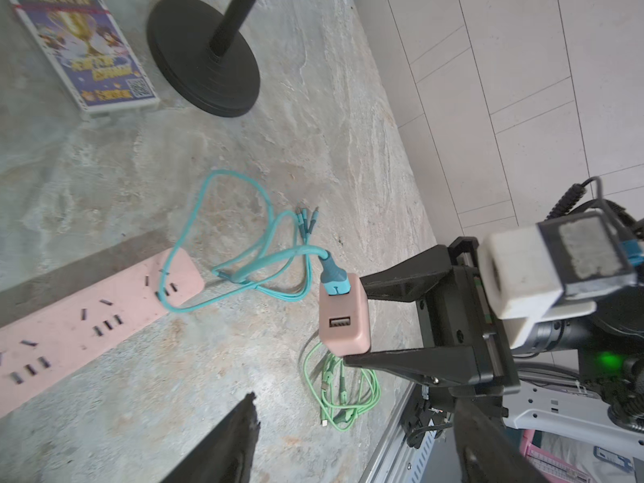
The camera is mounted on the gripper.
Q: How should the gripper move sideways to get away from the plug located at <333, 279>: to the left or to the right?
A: right
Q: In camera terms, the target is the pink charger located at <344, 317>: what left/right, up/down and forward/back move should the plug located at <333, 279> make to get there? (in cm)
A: 0.6 cm right, 2.1 cm down, 0.3 cm forward
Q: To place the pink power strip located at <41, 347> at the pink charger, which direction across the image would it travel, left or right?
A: right
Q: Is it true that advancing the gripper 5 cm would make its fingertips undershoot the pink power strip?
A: yes
